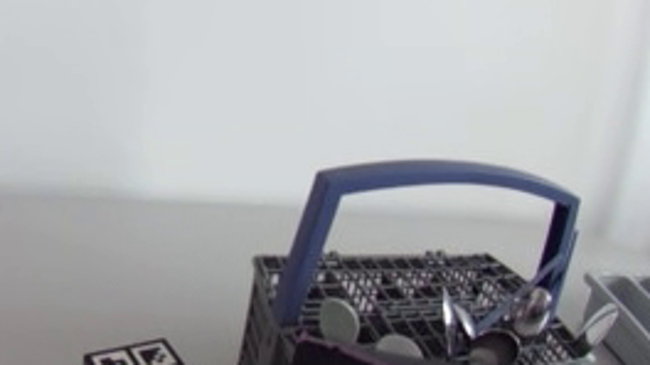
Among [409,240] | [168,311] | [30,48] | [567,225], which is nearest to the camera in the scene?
[567,225]

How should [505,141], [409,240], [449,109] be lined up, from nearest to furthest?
[409,240]
[449,109]
[505,141]

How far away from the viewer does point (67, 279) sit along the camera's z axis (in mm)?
500

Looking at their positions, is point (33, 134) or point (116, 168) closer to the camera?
point (33, 134)

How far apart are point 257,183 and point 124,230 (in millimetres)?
215

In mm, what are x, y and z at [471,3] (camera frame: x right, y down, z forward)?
(234, -259, 794)

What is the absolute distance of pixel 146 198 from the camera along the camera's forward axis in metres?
0.729

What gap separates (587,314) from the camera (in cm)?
65.4

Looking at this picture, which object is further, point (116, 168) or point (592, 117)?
point (592, 117)

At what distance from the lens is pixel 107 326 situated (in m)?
0.450

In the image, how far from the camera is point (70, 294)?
1.573 feet

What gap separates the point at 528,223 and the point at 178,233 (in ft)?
2.083

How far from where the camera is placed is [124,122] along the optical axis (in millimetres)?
681

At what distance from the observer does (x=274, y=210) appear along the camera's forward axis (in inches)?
30.46

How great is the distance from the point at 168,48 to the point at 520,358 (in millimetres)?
542

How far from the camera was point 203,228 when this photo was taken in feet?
2.223

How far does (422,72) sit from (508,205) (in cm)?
30.5

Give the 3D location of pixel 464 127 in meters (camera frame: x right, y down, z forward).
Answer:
(0.224, -0.086, 0.866)

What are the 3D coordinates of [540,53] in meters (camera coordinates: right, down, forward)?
(0.371, -0.208, 0.869)

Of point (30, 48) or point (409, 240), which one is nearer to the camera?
point (30, 48)

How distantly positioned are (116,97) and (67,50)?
0.088m

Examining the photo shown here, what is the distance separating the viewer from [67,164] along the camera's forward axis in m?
0.673

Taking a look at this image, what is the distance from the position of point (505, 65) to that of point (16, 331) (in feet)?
2.549
